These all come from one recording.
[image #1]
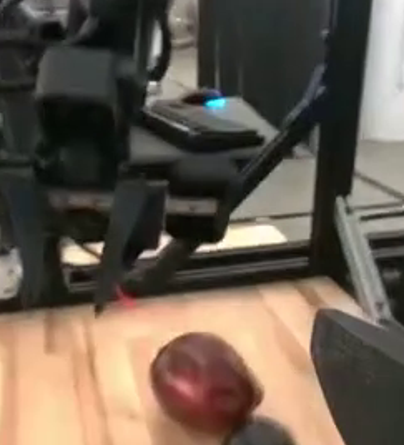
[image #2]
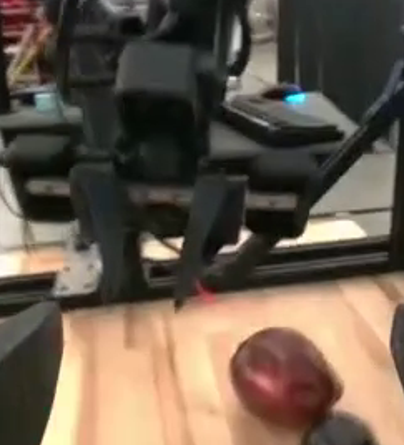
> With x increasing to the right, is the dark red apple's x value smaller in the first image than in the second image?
yes
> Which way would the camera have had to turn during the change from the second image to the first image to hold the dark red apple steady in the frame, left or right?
left
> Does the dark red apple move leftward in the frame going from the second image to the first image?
yes
